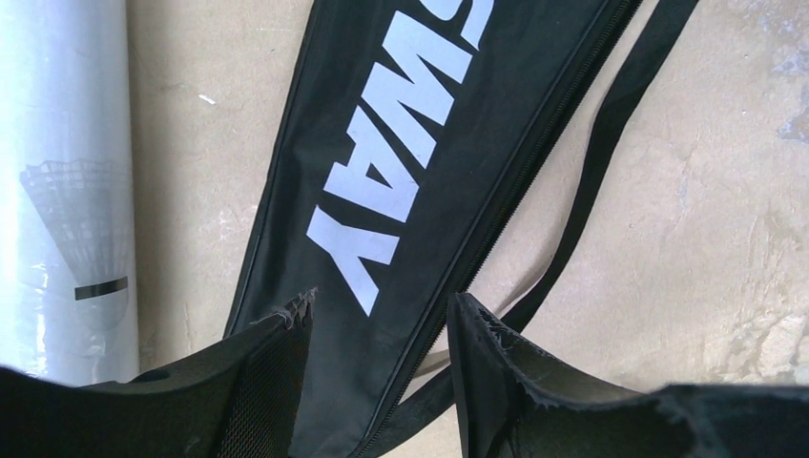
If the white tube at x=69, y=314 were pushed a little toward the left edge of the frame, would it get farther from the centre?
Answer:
yes
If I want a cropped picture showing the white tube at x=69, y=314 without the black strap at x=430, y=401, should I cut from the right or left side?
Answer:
right
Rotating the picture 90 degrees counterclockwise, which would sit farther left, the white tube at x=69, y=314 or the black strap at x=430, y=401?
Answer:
the white tube
